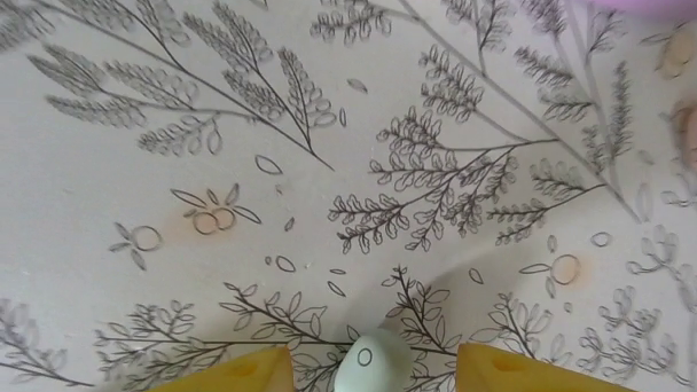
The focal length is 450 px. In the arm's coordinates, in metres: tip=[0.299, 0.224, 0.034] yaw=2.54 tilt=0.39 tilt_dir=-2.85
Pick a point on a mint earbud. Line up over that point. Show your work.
Mint earbud: at (374, 379)
Where the gripper would land: (359, 338)
Offset right in the image ~ 0.002 m
Offset up in the image ~ -0.008 m
Image right, in the arm's axes = (cos(yaw), sin(yaw)) = (cos(2.54), sin(2.54)) = (-0.824, 0.566)
Image up, in the arm's axes = (-sin(yaw), cos(yaw)) = (-0.566, -0.824)
Move = offset right * image right + offset up * image up = 0.002 * (-0.824, 0.566) + (-0.008) * (-0.566, -0.824) = (0.003, 0.008) m
Target = tip + move = (0.299, 0.224) + (0.003, 0.008) = (0.302, 0.232) m
Distance to move = sqrt(0.003**2 + 0.008**2) = 0.009 m
Lined up before moving (within 0.02 m)? 0.009 < 0.02, so yes
